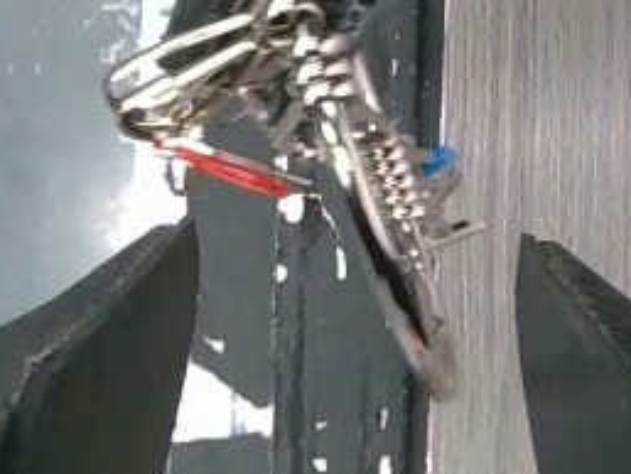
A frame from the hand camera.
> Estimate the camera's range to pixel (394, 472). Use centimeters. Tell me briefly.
The depth of pixel (394, 472) is 43.3 cm.
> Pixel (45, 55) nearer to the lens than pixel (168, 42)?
No.
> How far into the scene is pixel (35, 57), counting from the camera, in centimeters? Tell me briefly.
Pixel (35, 57) sits 44.9 cm from the camera.
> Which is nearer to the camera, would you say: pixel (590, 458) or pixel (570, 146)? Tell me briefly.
Measured from the camera, the closer of pixel (590, 458) and pixel (570, 146) is pixel (590, 458).
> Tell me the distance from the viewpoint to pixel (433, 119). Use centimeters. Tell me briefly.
Along the camera's viewing axis, pixel (433, 119) is 42.9 cm out.
